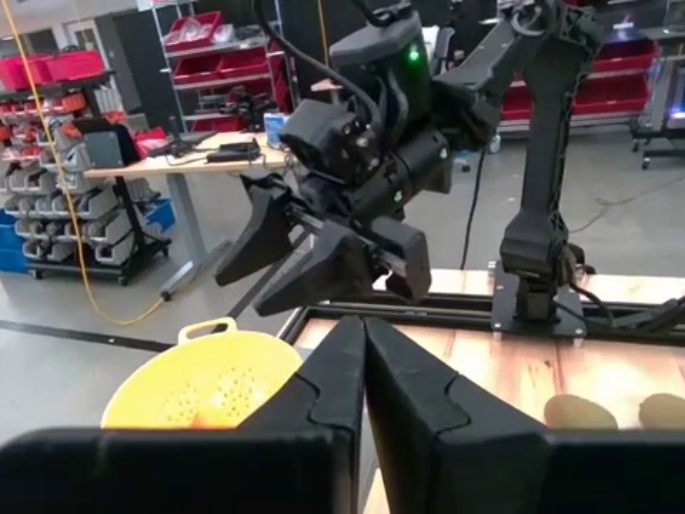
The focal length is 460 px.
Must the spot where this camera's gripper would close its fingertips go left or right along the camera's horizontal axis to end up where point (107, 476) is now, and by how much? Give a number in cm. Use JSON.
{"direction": "left", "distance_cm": 2.3}

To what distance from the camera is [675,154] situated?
3.441 meters

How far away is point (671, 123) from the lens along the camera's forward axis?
354.9cm

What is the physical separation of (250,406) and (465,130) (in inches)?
11.61

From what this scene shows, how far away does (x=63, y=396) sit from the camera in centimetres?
200.6

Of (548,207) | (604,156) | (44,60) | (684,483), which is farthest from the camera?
(604,156)

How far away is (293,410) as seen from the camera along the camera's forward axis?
6.3 centimetres

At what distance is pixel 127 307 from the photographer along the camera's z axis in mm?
2634

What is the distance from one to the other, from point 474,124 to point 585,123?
14.143ft

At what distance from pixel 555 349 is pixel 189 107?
194.48 inches

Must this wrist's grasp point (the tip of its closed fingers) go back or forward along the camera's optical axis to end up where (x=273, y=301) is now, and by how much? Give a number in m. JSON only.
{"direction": "forward", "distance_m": 0.188}

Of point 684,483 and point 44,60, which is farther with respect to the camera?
point 44,60

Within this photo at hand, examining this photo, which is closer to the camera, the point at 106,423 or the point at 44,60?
the point at 106,423

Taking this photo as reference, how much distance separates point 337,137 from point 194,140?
8.171ft

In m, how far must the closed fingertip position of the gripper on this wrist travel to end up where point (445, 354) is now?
0.595

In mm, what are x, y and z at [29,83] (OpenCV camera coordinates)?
(-1703, -942, 2419)

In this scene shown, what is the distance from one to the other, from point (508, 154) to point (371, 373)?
174.87 inches

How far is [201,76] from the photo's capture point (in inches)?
180.63

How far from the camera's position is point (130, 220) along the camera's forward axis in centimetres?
290.9

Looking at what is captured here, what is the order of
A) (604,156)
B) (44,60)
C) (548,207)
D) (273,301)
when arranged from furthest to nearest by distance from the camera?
(604,156) → (44,60) → (548,207) → (273,301)

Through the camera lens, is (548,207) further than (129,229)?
No

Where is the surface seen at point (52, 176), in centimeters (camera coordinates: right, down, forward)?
(-174.4, -48.3, 267.9)

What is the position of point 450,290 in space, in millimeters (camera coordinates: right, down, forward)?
(187, 59, 819)

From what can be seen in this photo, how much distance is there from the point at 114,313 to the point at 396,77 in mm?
2688

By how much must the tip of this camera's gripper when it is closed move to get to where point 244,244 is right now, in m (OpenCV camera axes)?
(-0.078, -0.029, 0.229)

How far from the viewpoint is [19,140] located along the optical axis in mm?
2663

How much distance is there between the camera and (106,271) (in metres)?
2.854
